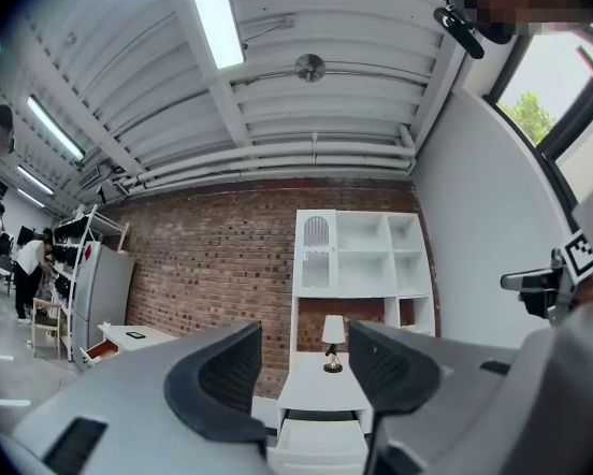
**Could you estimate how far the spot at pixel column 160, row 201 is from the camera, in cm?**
approximately 203.3 centimeters

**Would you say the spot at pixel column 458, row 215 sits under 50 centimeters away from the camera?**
nope

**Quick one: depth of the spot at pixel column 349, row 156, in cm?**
approximately 147.5 centimeters

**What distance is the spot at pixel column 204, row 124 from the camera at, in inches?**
approximately 60.1 inches

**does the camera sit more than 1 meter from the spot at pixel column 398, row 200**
yep

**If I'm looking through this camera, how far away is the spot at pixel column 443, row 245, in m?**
approximately 1.155 meters

